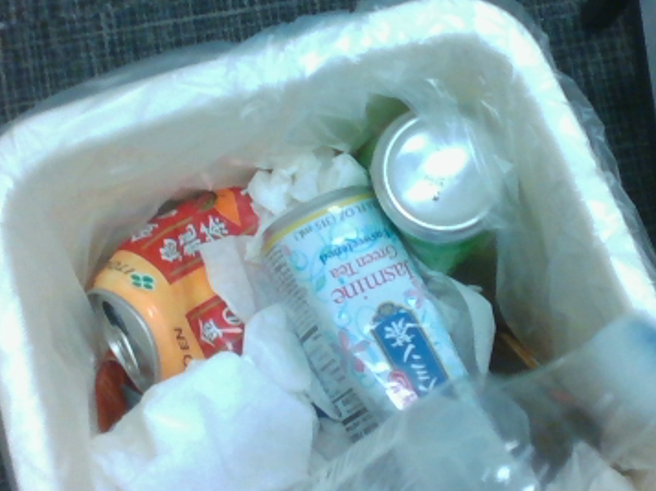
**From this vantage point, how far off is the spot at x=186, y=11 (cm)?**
The spot at x=186, y=11 has a depth from the camera of 100.1 centimeters.

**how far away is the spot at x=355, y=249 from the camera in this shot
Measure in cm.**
The z-distance from the camera to the spot at x=355, y=249 is 56.7 centimeters.

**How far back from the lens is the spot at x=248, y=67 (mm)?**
In this image, the depth of the spot at x=248, y=67 is roughly 538 millimeters.

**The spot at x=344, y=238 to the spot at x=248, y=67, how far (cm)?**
The vector from the spot at x=344, y=238 to the spot at x=248, y=67 has a length of 10.0 centimeters.

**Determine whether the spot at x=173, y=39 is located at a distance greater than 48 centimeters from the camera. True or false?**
true

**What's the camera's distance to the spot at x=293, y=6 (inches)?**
From where the picture was taken, the spot at x=293, y=6 is about 39.5 inches away.

